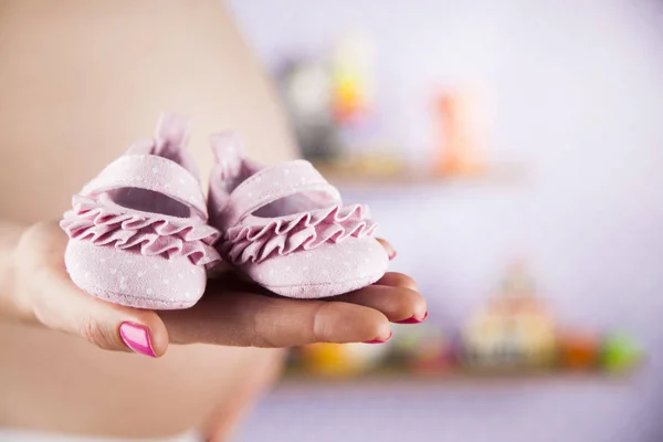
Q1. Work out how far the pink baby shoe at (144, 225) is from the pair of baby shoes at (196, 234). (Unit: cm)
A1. 2.1 cm

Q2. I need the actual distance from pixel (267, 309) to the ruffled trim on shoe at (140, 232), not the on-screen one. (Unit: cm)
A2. 5.8 cm

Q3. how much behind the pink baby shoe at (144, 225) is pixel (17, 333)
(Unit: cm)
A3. 18.0 cm

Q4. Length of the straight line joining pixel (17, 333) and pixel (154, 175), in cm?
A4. 19.5 cm

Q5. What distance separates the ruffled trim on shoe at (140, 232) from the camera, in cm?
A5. 42.5 cm

